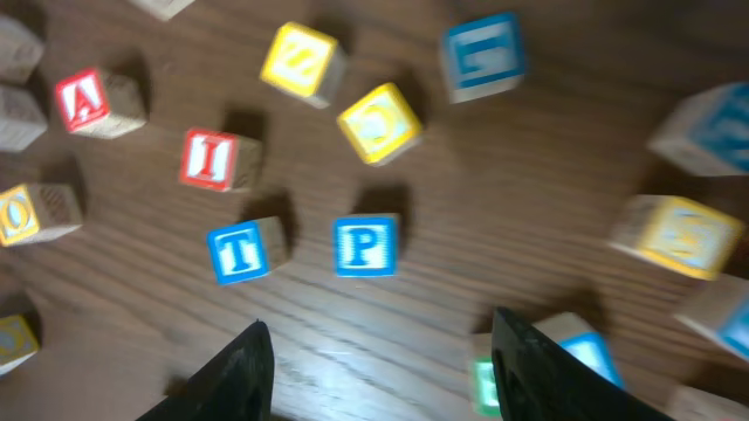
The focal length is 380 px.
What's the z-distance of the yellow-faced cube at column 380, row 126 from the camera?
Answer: 188 millimetres
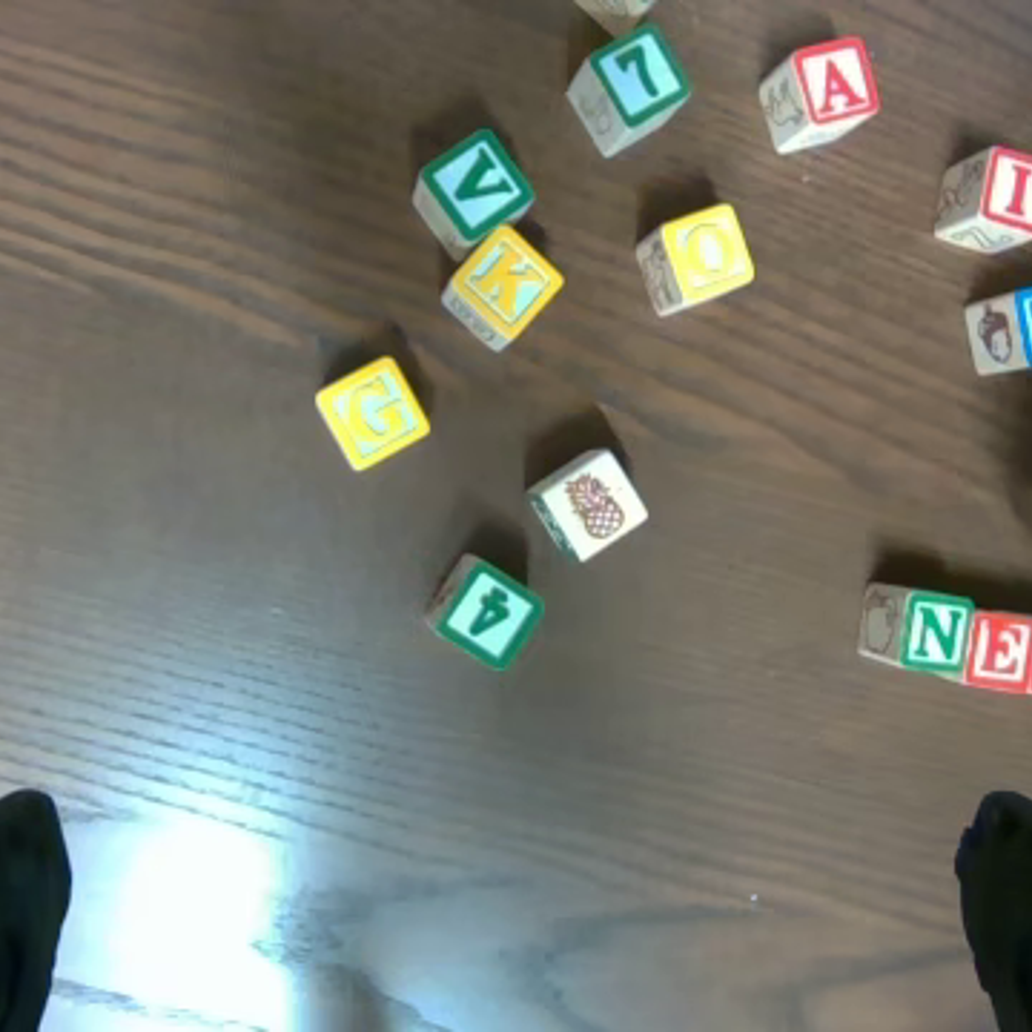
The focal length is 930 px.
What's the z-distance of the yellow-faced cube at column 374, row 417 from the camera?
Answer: 317 millimetres
